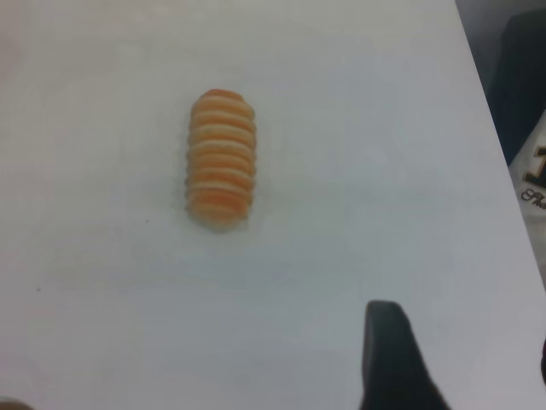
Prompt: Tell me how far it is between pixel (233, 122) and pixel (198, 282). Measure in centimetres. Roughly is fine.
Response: 15

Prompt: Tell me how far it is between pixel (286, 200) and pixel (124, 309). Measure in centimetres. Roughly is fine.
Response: 17

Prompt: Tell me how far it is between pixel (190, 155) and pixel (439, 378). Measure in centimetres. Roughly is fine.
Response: 28

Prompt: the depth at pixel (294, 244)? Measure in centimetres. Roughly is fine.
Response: 46

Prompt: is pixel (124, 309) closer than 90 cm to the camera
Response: Yes.

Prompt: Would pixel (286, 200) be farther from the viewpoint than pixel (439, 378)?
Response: Yes.

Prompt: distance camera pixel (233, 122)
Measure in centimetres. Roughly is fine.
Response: 48

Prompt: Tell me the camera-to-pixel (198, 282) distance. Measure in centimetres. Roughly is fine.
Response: 44

